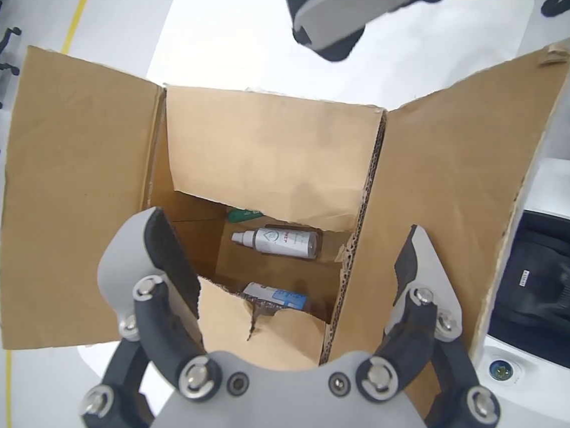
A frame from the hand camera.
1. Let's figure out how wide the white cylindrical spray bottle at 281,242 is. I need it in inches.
1.6 inches
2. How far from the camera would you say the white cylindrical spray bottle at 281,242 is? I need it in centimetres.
34.9 centimetres
